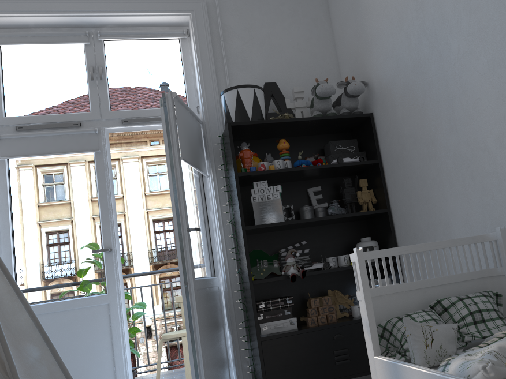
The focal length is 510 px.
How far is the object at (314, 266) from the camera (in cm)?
301.1
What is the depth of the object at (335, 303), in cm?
310.5
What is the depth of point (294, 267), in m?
2.806
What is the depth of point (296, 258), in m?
3.122
